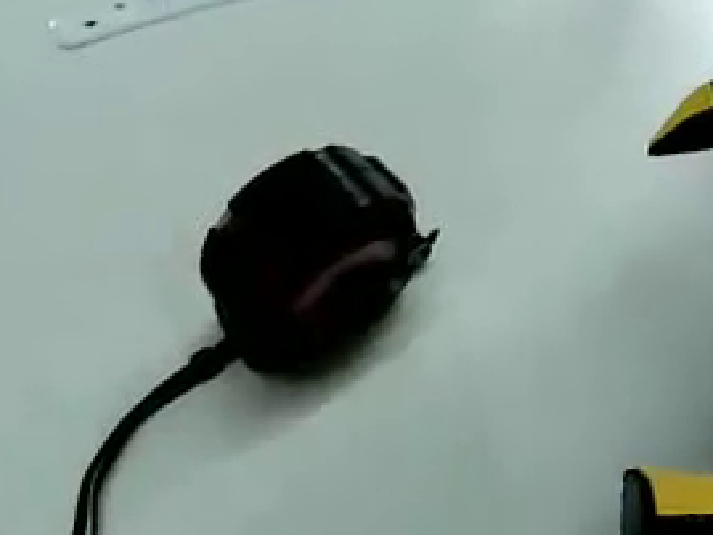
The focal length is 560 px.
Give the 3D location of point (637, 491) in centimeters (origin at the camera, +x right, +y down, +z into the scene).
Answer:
(5.5, 4.5, 9.5)

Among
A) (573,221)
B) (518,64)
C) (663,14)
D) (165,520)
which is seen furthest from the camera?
(663,14)

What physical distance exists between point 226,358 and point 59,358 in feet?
0.253

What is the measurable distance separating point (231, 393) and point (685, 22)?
0.710 meters

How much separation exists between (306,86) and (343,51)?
5.6 centimetres

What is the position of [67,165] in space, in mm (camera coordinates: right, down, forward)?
(-167, -56, 291)

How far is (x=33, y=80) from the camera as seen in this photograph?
331 millimetres

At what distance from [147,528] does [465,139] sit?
0.958ft

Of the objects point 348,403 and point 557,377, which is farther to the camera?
point 557,377

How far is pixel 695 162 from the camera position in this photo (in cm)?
39.5

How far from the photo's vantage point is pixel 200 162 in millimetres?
308

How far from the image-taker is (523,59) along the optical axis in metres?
0.437

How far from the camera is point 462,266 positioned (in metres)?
0.294

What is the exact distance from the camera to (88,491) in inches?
7.61

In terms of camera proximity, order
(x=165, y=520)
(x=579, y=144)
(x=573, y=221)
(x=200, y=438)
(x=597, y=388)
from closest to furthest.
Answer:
(x=165, y=520), (x=200, y=438), (x=597, y=388), (x=573, y=221), (x=579, y=144)

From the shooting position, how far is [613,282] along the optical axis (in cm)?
30.4

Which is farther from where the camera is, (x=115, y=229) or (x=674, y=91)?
(x=674, y=91)

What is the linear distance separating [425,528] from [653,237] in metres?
0.239

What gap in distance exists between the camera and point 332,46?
1.313 feet

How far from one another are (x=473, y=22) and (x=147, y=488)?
444 millimetres

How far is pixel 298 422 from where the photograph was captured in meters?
0.231

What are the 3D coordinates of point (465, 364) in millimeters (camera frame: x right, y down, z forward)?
(51, 46, 260)

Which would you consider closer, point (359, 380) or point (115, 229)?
point (359, 380)
